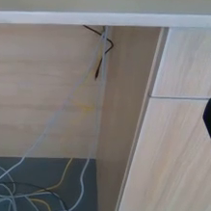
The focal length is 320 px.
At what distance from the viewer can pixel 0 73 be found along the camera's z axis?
103.4 centimetres

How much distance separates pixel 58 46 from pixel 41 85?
0.549ft

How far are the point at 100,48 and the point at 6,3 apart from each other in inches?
22.98

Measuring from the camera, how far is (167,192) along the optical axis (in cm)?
73.1

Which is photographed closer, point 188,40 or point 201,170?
point 188,40

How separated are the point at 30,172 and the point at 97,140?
30.9 centimetres

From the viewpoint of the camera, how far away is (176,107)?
1.808 ft

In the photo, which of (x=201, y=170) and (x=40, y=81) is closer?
(x=201, y=170)

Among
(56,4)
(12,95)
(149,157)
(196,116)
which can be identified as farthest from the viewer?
(12,95)

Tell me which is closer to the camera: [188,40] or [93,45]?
[188,40]

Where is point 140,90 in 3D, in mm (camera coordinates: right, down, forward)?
(60, -25, 564)

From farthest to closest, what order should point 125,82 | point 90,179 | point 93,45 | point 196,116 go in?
point 90,179
point 93,45
point 125,82
point 196,116

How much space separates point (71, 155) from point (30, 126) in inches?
9.60

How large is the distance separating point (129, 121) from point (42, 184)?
0.726m

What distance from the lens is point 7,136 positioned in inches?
49.14

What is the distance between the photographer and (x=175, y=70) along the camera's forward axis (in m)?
0.500

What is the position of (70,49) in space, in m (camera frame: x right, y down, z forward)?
(-0.112, -0.172, 0.993)

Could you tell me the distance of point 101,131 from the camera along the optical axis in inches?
45.12

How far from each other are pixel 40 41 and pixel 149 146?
525 millimetres

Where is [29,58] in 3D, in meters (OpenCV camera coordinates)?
(-0.243, -0.150, 1.004)

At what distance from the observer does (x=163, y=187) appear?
717 mm

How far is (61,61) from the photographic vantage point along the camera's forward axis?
102.0 cm

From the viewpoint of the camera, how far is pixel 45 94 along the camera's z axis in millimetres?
1112
